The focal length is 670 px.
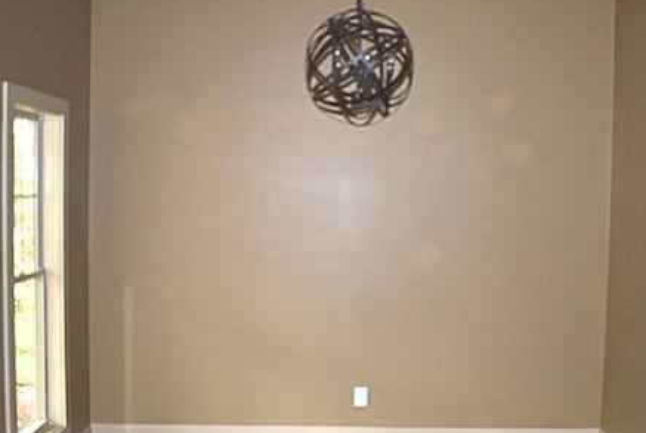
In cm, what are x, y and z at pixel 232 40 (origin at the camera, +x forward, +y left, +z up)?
(412, 54, 107)

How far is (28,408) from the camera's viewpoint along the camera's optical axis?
3.60 metres

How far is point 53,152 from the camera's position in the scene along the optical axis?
3705 mm

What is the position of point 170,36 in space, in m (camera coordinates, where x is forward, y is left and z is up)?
(4.13, 0.92, 1.09)

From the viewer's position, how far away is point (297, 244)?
13.6 feet

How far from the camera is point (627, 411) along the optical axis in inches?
148

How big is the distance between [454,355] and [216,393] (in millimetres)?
1504

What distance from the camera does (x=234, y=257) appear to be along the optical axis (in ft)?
13.6

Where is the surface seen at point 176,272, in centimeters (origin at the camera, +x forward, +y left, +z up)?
(416, 90, -35)

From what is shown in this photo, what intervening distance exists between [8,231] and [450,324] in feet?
8.28

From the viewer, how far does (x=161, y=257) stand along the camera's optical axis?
4.16m

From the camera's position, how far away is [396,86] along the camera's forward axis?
7.78 ft

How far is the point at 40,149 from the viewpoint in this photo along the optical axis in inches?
145

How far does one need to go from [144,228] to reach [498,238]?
7.18 ft

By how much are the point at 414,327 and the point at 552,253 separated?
0.97 meters

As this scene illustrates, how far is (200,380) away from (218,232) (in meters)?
0.93

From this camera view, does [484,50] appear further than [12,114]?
Yes

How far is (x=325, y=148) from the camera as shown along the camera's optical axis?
4.13 m

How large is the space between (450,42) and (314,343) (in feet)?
6.68

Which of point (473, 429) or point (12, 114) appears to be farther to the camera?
point (473, 429)
